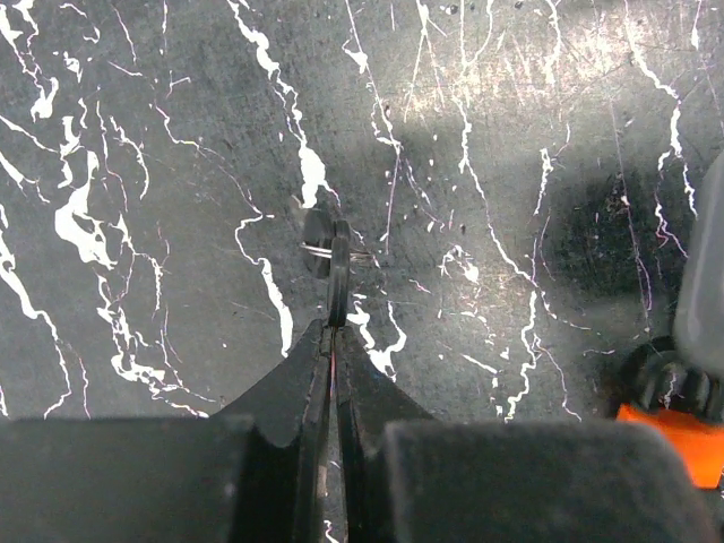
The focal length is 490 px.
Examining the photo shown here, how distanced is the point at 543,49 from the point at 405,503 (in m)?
0.205

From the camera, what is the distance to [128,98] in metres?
0.223

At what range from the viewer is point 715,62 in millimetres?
190

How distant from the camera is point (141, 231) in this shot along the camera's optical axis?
239 mm

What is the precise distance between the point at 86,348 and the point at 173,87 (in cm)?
14.9

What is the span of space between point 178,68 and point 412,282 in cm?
14.4

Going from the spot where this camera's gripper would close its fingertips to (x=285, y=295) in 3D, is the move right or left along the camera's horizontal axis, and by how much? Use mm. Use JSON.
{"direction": "left", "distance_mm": 28}

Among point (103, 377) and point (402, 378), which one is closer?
point (402, 378)

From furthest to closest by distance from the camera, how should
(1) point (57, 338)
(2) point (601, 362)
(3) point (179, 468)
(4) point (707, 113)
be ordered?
(1) point (57, 338), (2) point (601, 362), (4) point (707, 113), (3) point (179, 468)

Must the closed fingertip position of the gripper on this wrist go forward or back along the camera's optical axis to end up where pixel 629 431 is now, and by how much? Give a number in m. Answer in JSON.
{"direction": "back", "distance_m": 0.114}

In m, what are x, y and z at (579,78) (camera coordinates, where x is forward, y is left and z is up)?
(0.197, -0.086, 0.077)

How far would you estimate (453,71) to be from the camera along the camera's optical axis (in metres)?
0.203

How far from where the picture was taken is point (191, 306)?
0.246 metres

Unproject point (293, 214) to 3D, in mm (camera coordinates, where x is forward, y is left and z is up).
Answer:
(227, 32, 27)

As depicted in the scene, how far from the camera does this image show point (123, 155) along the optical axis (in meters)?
0.230

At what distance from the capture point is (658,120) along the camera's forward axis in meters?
0.198

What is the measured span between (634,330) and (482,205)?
3.45 inches

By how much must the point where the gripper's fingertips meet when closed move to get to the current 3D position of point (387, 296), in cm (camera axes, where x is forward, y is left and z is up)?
(8.2, -2.1, 0.7)

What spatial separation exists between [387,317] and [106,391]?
0.166m

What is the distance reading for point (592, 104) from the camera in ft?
0.653

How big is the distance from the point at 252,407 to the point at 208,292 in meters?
0.171

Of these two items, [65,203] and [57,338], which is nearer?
[65,203]

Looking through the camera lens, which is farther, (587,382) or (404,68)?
(587,382)

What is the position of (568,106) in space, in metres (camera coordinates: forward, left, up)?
(0.201, -0.083, 0.066)

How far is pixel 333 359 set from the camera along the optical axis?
0.382ft

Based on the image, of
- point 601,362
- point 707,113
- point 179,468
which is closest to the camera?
point 179,468

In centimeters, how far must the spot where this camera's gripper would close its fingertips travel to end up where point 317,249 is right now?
7.7
